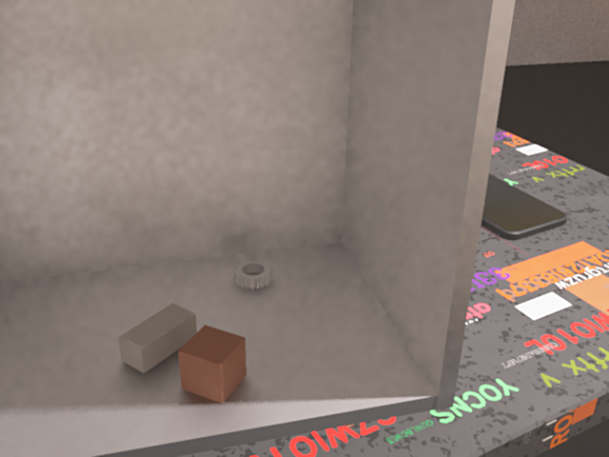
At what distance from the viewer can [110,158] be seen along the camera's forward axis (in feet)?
1.67

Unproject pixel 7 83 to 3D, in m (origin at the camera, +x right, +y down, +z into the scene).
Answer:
(-0.195, -0.095, 0.466)

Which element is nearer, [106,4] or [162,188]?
[106,4]

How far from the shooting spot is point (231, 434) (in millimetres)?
400

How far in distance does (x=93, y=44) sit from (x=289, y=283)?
21.8 centimetres

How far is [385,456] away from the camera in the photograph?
1.313 feet

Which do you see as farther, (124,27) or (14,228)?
(14,228)

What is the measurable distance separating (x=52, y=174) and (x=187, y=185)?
0.314ft

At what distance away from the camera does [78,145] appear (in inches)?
19.58

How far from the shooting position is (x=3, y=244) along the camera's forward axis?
1.697 feet

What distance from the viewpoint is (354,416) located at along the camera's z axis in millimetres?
419

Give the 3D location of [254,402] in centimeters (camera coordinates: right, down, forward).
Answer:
(-3.0, 10.3, 42.1)

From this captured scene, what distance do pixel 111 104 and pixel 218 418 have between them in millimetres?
227

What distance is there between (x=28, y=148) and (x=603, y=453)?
1351mm

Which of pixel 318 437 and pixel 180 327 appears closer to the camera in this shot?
pixel 318 437

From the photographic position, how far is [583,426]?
1.496 feet

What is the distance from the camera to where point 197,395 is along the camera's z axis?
1.396 feet
